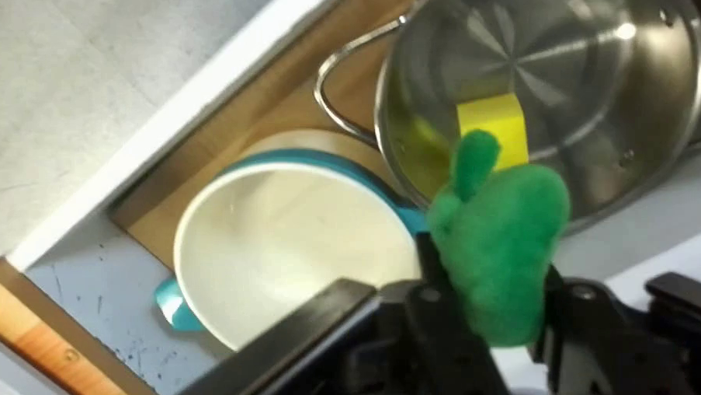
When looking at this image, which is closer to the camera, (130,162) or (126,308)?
(130,162)

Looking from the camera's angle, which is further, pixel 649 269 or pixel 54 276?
pixel 54 276

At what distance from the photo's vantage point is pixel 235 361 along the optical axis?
102mm

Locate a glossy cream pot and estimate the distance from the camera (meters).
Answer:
(286, 240), 0.348 meters

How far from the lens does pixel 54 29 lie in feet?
2.863

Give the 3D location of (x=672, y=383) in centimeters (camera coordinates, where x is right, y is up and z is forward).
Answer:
(5.2, -3.0, 8.8)

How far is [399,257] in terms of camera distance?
0.316 metres

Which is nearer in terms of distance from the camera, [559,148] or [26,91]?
[559,148]

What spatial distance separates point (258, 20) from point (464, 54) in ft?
0.338

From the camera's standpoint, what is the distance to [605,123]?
0.865 ft

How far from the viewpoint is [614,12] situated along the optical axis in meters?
0.226

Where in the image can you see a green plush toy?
(508, 234)

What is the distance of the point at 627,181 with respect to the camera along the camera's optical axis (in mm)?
243

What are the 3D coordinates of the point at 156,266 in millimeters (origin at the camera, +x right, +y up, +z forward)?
(-121, -43, 365)

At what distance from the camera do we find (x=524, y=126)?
26.0 centimetres

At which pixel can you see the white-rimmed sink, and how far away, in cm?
(200,96), 24.1 cm

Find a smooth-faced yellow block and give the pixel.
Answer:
(494, 120)

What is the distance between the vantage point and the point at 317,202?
329 millimetres

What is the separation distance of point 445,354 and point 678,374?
3.8 centimetres

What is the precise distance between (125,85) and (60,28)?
118 millimetres

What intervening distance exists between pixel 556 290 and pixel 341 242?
216mm
